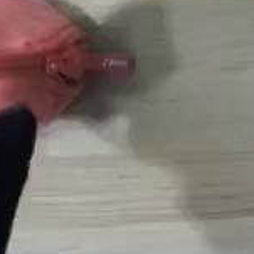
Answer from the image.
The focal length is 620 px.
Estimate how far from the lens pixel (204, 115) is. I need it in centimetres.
36.0

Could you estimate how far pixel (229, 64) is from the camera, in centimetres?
35.2

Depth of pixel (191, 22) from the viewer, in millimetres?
347

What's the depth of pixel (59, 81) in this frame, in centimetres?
30.3

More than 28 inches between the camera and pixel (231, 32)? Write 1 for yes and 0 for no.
0

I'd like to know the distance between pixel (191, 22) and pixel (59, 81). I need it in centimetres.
9.0

